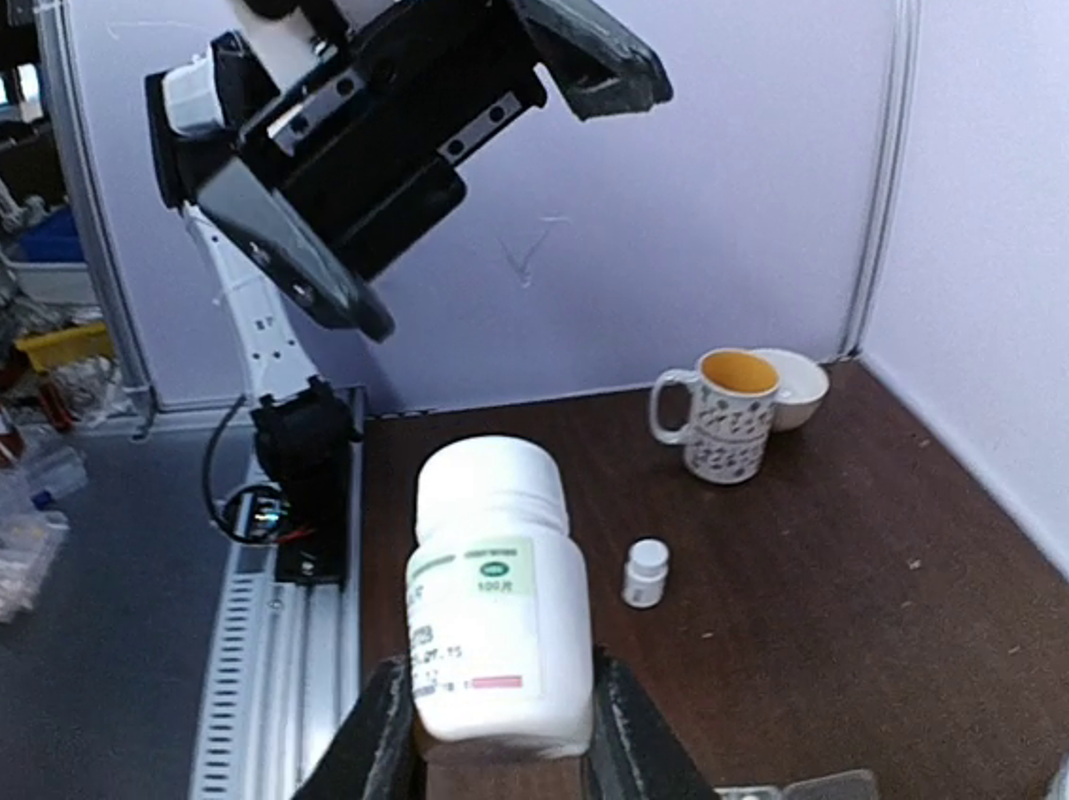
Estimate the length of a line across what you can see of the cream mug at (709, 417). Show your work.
Real size ~ 13.6 cm
Endpoints: (698, 476), (723, 348)
Size in the image = sqrt((723 - 698)**2 + (476 - 348)**2) = 130 px
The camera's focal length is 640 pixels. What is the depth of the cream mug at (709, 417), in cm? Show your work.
Distance from the camera = focal length * real size / size in the image = 640 * 13.6 / 130 = 67.0 cm
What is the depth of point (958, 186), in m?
0.639
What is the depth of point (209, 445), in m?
0.662
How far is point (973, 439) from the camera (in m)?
0.642
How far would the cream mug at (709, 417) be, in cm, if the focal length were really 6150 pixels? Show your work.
Distance from the camera = focal length * real size / size in the image = 6150 * 13.6 / 130 = 643.4 cm
